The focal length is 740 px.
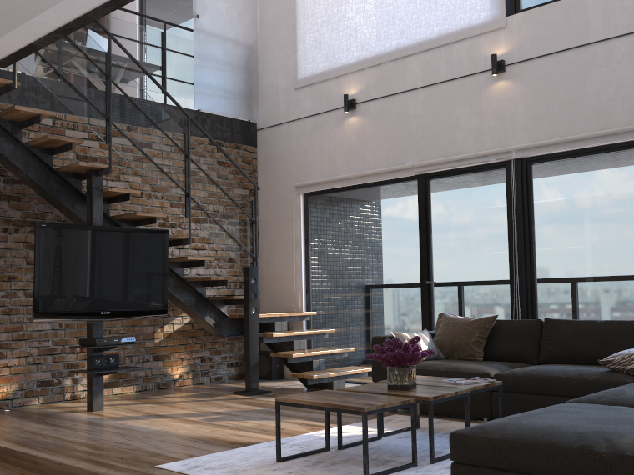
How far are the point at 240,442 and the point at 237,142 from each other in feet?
15.0

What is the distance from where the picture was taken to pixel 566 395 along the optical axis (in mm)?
4671

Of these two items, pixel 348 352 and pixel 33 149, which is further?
pixel 348 352

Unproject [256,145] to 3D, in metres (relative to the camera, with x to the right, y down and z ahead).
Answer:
(-0.71, -1.07, 8.66)

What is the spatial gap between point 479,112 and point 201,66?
125 inches

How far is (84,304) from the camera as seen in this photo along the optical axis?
19.4ft

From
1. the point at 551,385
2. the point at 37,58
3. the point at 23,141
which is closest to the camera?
the point at 551,385

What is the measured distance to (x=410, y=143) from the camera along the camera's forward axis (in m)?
7.13

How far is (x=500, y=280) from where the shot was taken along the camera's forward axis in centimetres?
648

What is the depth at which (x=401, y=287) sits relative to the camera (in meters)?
7.21

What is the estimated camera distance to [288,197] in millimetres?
8271

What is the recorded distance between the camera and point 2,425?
549cm

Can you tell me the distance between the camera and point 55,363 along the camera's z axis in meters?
6.70

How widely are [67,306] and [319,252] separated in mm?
2960

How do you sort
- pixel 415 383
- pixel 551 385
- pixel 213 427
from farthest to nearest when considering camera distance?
pixel 213 427 > pixel 551 385 > pixel 415 383

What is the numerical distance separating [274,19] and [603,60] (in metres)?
4.01

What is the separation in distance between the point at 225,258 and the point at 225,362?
1136 millimetres

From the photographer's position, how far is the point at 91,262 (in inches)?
236

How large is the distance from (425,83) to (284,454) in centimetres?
412

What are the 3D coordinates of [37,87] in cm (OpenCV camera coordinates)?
(-253, -136, 678)

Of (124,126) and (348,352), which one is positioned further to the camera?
(348,352)

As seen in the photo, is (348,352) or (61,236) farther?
(348,352)

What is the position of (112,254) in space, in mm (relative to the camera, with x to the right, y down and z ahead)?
(-1687, 142, 6122)
